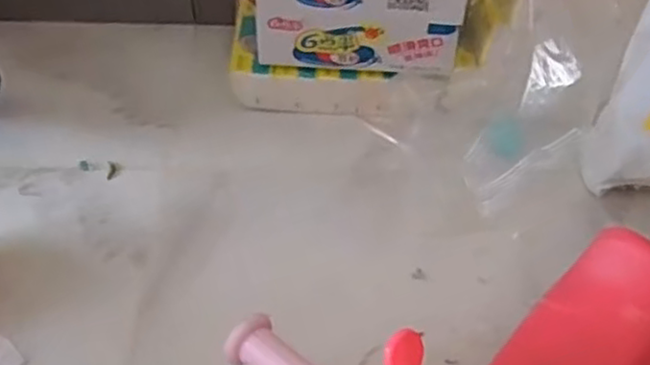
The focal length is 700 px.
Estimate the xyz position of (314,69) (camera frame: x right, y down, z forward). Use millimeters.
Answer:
(-13, -171, 1087)

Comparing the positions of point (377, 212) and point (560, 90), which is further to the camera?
point (377, 212)

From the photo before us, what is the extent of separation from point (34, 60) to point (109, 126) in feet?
0.669

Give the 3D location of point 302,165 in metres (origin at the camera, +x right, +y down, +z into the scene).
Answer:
(-0.031, -0.024, 1.074)

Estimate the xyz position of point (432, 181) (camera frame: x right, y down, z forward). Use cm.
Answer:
(16.4, -0.1, 104.0)

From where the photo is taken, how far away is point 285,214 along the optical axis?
1021 millimetres

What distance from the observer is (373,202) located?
1.046 meters

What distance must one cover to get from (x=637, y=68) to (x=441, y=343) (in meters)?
0.443

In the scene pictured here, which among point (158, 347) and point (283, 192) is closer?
point (158, 347)

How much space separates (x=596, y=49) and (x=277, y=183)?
494mm

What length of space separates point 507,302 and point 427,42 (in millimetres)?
390

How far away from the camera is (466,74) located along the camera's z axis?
109.6 cm

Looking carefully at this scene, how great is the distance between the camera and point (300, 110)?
1.137 metres

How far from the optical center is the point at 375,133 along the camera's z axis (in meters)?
1.112

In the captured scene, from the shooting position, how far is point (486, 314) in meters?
0.899

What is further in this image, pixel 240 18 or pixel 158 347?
pixel 240 18

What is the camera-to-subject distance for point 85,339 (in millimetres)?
884

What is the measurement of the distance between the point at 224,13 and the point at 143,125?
0.911 feet

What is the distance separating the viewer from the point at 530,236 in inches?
41.91

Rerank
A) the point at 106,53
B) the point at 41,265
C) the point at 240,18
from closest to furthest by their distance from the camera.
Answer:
the point at 41,265
the point at 240,18
the point at 106,53

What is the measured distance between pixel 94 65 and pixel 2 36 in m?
0.154

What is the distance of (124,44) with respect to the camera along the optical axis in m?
1.260

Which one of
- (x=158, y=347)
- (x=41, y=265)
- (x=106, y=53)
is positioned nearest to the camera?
(x=158, y=347)
